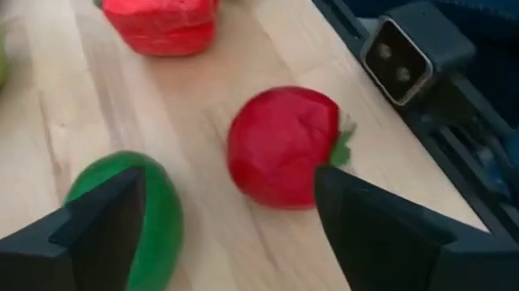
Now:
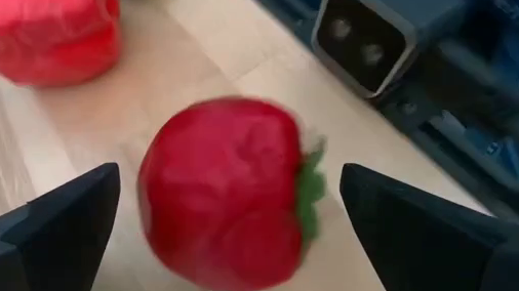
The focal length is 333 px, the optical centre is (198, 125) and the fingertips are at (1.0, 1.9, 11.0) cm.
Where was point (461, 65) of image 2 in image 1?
[463, 93]
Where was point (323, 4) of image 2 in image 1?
[375, 32]
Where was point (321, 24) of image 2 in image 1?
[371, 45]
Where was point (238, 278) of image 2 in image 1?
[282, 200]
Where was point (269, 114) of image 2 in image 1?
[322, 103]
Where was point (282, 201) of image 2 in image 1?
[320, 158]
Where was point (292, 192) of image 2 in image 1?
[327, 154]
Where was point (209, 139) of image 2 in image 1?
[281, 113]
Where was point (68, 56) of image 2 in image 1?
[179, 38]
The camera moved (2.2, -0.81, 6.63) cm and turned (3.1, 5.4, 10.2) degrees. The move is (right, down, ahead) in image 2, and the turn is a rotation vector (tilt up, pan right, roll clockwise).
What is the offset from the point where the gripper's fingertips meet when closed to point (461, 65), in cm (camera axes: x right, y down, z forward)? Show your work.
Match in image 1: (463, 93)
Lens distortion: small
Without the rotation = (463, 93) rotated by (-3.1, -5.4, -10.2) degrees = (406, 72)
Disparity in x = 406 - 461 = -55 px
Pixels from centre = 406 - 198 = 208 px
Depth = (focal length * move right - pixels from centre * move ahead) / disparity = (333 * 2.2 - 208 * 6.63) / (-55) = (732.6 - 1379.04) / (-55) = -646.44 / (-55) = 11.8 cm
Right of the camera = (x - centre x) * depth / focal length = (461 - 198) * 11.8 / 333 = 9.3 cm
Down from the camera = (y - centre y) * depth / focal length = (65 - 125) * 11.8 / 333 = -2.1 cm
From the fingertips = (right, down, depth) - fingertips = (9.3, -2.1, 11.8) - (1.0, 1.9, 11.0) = (8.3, -4.0, 0.8) cm
Between the fingers? no
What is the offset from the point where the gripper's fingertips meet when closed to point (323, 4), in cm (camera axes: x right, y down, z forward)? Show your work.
Match in image 1: (375, 32)
Lens distortion: small
Without the rotation = (375, 32) rotated by (-3.1, -5.4, -10.2) degrees = (318, 29)
Disparity in y = 29 - 4 = 25 px
Pixels from centre = 29 - 125 = -96 px
Depth = (focal length * move down - pixels from centre * move ahead) / disparity = (333 * (-0.81) - (-96) * 6.63) / 25 = (-269.73 - (-636.48)) / 25 = 366.75 / 25 = 14.7 cm
Right of the camera = (x - centre x) * depth / focal length = (323 - 198) * 14.7 / 333 = 5.5 cm
Down from the camera = (y - centre y) * depth / focal length = (4 - 125) * 14.7 / 333 = -5.3 cm
From the fingertips = (right, down, depth) - fingertips = (5.5, -5.3, 14.7) - (1.0, 1.9, 11.0) = (4.5, -7.2, 3.7) cm
Between the fingers? no
